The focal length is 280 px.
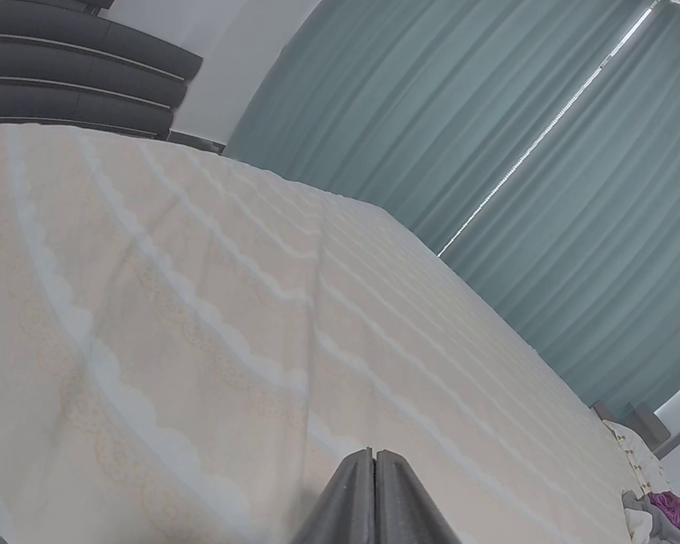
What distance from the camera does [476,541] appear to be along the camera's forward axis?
0.12 meters

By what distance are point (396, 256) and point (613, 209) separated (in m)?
1.32

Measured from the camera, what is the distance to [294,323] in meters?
0.22

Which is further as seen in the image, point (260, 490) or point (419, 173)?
point (419, 173)

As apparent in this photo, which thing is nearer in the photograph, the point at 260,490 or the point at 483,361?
the point at 260,490

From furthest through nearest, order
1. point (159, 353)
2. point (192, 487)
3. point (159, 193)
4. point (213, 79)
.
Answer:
point (213, 79)
point (159, 193)
point (159, 353)
point (192, 487)

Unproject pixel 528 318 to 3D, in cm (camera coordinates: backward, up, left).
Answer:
(-125.7, -22.1, -99.5)

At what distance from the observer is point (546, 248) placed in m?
1.18

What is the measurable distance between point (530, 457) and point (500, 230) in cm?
125.7

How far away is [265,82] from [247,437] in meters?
2.17

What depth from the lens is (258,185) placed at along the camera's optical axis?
17.63 inches

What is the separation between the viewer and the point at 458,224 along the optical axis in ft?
4.46

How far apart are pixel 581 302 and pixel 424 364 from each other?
4.710 ft

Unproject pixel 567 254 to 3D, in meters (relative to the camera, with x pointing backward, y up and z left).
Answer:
(-1.139, 0.126, -1.135)

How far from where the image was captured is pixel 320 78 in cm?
157.1

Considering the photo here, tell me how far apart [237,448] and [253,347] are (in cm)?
7.0

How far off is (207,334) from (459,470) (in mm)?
215

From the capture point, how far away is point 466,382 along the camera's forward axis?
313 millimetres

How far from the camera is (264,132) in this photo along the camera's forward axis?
179.8cm

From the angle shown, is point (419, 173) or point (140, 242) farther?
point (419, 173)

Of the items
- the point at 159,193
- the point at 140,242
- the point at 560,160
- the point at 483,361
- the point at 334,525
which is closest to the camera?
the point at 334,525

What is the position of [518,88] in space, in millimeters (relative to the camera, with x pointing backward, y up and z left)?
(-1126, 973, -859)

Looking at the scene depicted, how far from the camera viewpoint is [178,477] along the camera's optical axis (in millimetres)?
88
